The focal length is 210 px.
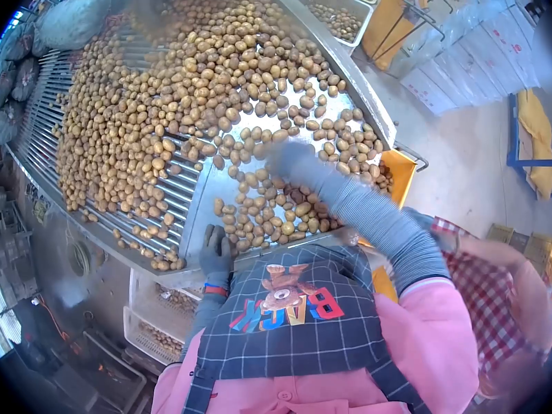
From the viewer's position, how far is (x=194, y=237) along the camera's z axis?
588 millimetres

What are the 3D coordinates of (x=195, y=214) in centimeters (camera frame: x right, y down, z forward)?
(-23.2, 2.2, 58.1)

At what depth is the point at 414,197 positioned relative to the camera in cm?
138.9

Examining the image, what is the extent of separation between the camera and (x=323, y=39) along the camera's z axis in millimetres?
441

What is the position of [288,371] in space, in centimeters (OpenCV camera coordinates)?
(1.1, 16.8, 16.8)

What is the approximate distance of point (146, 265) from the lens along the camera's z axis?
1.915 ft

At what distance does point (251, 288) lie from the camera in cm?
31.6

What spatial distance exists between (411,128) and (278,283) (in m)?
1.58

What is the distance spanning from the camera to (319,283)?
27.9cm

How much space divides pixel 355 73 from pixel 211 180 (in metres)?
0.49

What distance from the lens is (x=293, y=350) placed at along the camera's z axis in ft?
0.62

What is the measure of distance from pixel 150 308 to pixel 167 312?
0.11 m

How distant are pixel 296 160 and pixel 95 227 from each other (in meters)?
0.77

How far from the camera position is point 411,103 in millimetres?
1257

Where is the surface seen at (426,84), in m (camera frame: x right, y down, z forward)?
(1.121, -0.910, 1.090)

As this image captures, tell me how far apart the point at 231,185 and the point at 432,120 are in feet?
5.43

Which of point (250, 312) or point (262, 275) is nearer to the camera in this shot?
point (250, 312)

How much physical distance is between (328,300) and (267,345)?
0.10 m

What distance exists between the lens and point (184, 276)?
541mm
